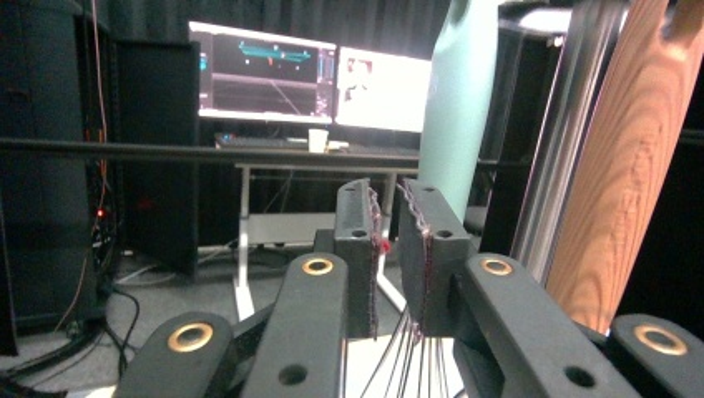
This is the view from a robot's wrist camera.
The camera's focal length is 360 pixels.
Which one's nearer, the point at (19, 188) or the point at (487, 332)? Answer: Looking at the point at (19, 188) and the point at (487, 332), the camera sits closer to the point at (487, 332).
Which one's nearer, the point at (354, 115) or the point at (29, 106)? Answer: Looking at the point at (354, 115) and the point at (29, 106), the camera sits closer to the point at (29, 106).
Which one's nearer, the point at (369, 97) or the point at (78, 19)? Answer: Looking at the point at (369, 97) and the point at (78, 19), the camera sits closer to the point at (78, 19).
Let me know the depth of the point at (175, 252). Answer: From the viewpoint of this photo, the point at (175, 252) is 1584mm away.
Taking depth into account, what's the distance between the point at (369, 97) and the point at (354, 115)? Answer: As the crow flies, the point at (369, 97) to the point at (354, 115) is 107mm.
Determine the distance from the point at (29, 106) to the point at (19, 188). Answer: The 3D distance between the point at (29, 106) and the point at (19, 188) comes to 238mm.
